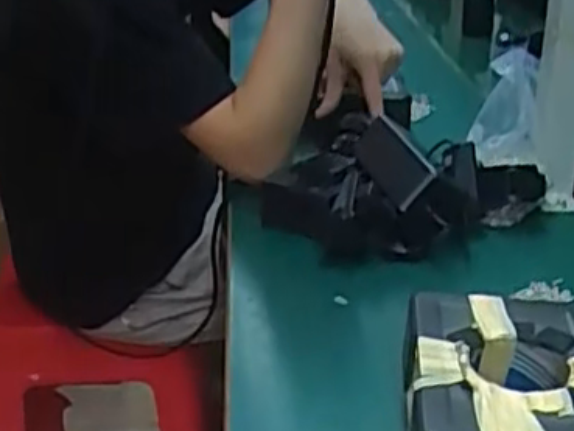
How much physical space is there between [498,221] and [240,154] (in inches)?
11.87

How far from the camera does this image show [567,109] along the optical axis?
944 millimetres

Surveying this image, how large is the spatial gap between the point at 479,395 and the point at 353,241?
347 millimetres

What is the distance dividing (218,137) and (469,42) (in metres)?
1.21

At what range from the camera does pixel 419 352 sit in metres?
0.54

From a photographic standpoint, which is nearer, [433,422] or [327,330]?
[433,422]

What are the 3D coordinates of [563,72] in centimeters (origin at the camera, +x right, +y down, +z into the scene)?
(27.4, -14.1, 93.5)

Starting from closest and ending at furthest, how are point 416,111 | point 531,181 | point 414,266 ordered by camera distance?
point 414,266 → point 531,181 → point 416,111

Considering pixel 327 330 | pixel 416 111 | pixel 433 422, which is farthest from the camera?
pixel 416 111

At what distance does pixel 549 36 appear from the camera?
914 millimetres

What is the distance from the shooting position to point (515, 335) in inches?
22.28

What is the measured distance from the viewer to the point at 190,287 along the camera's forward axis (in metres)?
1.16

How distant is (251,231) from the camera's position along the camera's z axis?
0.87m

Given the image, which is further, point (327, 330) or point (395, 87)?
point (395, 87)

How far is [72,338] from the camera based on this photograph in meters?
1.22

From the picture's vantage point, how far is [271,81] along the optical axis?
940 mm

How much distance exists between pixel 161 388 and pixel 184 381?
0.134ft

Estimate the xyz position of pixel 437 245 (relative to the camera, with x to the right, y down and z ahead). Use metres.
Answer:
(0.137, 0.027, 0.841)

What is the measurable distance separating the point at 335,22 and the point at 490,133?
20.1 cm

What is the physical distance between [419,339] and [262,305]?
0.820ft

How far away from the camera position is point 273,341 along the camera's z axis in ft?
2.36

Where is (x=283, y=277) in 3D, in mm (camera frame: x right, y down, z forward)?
(-3, 56, 813)

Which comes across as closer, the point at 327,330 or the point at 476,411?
the point at 476,411
